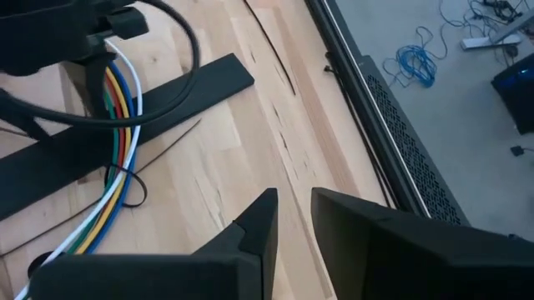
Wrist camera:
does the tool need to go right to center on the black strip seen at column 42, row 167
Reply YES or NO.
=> NO.
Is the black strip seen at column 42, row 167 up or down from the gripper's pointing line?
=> Down.
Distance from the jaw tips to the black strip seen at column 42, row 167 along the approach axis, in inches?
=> Approximately 5.5 inches.
